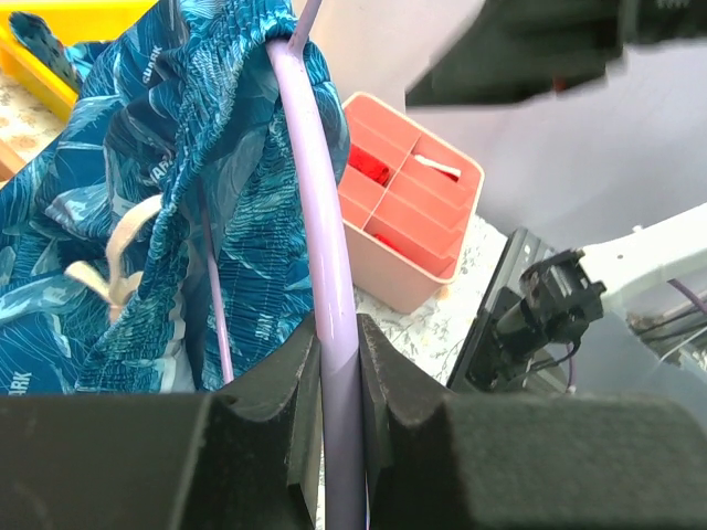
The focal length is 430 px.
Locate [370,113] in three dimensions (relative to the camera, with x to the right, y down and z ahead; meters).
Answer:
(0.040, -0.241, 0.670)

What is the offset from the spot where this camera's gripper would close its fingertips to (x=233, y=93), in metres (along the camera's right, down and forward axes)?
(-0.038, -0.080, 0.003)

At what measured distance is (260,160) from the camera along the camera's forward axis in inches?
7.47

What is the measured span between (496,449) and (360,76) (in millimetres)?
830

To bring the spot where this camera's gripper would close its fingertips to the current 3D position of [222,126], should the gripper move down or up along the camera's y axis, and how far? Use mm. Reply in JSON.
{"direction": "up", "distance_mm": 71}

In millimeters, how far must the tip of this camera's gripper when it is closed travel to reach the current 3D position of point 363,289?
374

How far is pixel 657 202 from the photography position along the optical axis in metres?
0.670

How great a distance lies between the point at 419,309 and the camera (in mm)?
551

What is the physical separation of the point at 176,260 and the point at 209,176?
1.83 inches

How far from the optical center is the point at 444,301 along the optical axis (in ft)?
1.907

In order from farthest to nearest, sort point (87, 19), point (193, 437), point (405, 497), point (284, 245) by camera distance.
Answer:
point (87, 19), point (284, 245), point (405, 497), point (193, 437)

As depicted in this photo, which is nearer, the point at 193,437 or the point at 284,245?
the point at 193,437

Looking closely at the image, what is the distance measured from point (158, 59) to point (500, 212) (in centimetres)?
70.8

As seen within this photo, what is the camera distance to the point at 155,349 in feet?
0.790

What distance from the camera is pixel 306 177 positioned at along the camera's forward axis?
0.411ft

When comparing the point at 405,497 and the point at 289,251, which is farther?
the point at 289,251

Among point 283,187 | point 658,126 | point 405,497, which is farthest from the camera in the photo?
point 658,126

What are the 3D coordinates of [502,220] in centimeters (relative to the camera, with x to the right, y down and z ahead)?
(29.3, -9.1, 80.6)

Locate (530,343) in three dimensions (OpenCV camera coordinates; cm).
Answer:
(23.0, 9.3, 53.3)

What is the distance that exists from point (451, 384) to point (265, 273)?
33.2 centimetres

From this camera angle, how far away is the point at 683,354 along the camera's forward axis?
0.745 metres

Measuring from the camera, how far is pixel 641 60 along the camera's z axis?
584mm

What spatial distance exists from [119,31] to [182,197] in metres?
0.580

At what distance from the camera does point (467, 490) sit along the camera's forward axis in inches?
1.21

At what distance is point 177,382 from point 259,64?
0.628 ft

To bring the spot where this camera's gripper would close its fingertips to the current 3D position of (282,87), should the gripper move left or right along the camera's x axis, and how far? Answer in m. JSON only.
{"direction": "left", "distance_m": 0.019}

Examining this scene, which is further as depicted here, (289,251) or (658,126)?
(658,126)
